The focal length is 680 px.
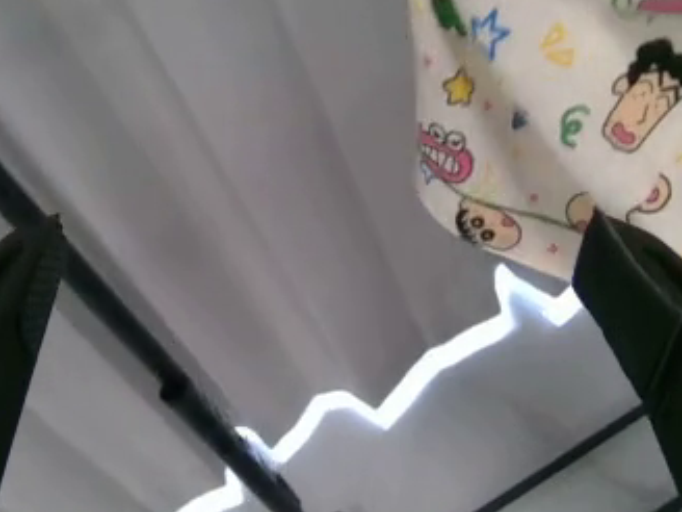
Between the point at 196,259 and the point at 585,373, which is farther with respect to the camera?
the point at 585,373

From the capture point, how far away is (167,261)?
90.8 centimetres

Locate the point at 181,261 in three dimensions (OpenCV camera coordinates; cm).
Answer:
(-22.3, 0.8, 91.8)

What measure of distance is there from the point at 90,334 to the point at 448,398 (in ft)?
2.081

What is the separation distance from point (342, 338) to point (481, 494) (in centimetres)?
33.4

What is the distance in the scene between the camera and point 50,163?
2.505 ft

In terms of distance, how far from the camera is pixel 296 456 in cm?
120.4

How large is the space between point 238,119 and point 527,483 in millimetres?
735

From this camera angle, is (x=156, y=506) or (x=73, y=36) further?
(x=156, y=506)

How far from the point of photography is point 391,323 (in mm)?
1149

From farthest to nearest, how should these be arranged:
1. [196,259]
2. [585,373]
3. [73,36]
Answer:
[585,373], [196,259], [73,36]

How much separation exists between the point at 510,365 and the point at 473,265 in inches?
8.08

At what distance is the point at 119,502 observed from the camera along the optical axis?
1106 mm

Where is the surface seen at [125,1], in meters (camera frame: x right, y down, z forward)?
(-0.228, -0.269, 0.687)

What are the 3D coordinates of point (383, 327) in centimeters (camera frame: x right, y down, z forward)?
(6.8, 12.2, 114.7)

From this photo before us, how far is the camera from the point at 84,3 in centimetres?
67.1

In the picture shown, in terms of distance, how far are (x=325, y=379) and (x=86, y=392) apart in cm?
40.3

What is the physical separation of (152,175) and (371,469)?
0.646m

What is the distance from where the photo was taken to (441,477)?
44.71 inches

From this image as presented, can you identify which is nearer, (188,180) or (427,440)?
(188,180)

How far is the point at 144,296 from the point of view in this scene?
0.933 meters

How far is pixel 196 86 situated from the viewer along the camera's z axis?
2.558 ft

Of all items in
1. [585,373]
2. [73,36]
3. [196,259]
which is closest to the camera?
[73,36]
